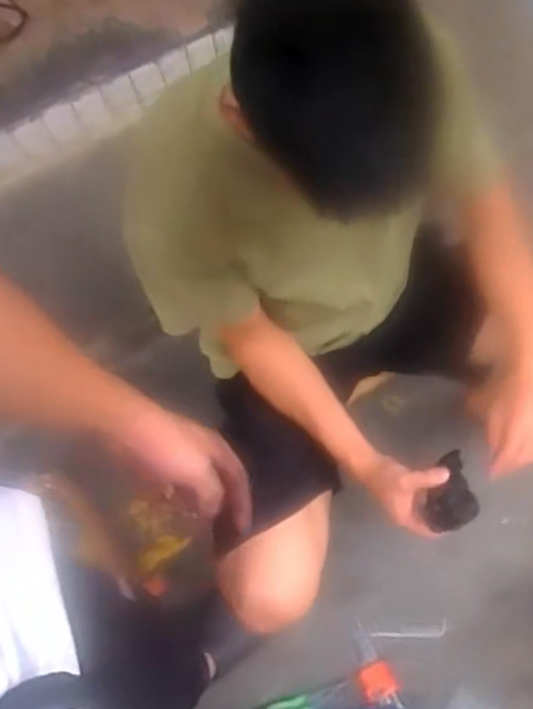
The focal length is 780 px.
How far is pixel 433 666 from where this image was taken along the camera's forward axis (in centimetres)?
127.3

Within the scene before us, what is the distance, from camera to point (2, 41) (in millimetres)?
1517

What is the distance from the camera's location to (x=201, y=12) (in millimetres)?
1584

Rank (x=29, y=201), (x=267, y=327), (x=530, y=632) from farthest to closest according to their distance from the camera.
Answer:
(x=29, y=201)
(x=530, y=632)
(x=267, y=327)

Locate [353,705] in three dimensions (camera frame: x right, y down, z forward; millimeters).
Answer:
(145, 572, 1260)

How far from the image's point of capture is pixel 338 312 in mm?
1112

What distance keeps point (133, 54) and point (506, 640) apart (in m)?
1.26

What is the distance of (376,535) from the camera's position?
1375 millimetres

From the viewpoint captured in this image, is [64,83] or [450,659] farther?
[64,83]

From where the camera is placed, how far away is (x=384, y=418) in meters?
1.51

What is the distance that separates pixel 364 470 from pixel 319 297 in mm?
250

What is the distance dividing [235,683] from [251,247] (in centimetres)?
75.9

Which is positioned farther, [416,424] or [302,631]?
[416,424]

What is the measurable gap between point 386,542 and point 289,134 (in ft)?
3.00

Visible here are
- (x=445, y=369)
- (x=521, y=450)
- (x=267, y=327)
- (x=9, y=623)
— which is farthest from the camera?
(x=445, y=369)

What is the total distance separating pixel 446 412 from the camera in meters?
1.42

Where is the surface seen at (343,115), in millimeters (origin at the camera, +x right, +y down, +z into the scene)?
(61, -185, 601)

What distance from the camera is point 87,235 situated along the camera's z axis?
5.113 feet

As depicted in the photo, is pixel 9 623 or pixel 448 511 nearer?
pixel 9 623

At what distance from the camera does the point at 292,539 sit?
1047 mm

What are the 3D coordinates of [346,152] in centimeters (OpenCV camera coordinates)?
(6.7, -16.6, 63.5)

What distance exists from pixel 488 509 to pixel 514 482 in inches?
3.10

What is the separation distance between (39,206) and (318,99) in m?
1.05
